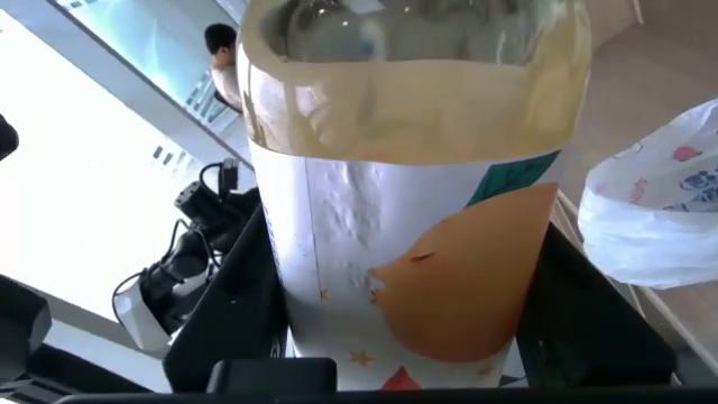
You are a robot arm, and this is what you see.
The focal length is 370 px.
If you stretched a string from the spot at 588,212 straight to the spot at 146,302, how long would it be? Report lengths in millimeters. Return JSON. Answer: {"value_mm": 637}
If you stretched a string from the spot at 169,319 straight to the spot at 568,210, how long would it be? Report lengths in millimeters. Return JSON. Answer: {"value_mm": 651}
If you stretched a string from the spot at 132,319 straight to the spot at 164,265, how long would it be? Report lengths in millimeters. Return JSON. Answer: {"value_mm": 94}
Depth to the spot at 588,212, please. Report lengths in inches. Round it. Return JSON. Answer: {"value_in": 18}
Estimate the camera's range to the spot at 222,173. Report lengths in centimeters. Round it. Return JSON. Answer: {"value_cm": 54}
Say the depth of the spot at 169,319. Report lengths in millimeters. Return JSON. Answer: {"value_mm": 569}
